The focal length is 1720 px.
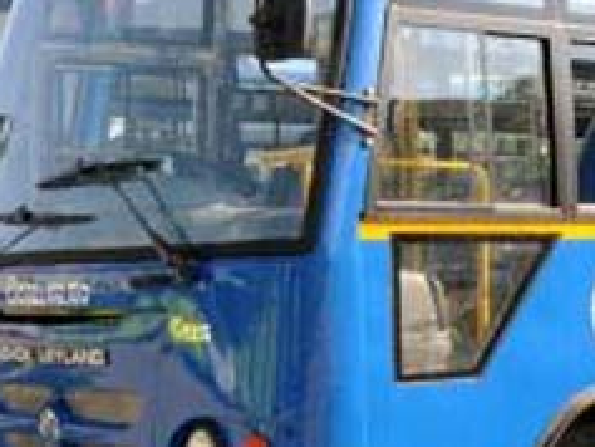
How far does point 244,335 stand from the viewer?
5.17 m

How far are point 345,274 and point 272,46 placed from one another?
0.70 m

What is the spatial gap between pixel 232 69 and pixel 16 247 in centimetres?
106

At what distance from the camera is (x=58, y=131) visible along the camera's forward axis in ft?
20.0

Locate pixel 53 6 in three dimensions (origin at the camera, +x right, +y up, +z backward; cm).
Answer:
(-90, 80, -634)

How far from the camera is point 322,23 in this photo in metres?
5.36

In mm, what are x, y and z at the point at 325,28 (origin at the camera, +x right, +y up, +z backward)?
(83, 598, -5349)

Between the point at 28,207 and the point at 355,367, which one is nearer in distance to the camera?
the point at 355,367

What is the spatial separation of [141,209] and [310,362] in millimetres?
860

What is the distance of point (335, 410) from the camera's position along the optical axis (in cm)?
505

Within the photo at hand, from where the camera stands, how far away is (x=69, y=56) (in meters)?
6.22

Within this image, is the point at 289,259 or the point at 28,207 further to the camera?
the point at 28,207

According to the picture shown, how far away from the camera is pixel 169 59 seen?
585cm

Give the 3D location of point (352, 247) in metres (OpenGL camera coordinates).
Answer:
(0.16, -0.07, -5.13)

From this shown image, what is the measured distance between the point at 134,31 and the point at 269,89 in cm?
85

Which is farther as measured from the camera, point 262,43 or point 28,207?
point 28,207

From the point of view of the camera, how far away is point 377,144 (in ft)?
17.3

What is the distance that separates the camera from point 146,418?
5409 millimetres

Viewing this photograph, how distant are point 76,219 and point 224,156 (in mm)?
661

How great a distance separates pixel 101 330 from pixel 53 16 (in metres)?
1.36

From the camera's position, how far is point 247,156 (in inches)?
212
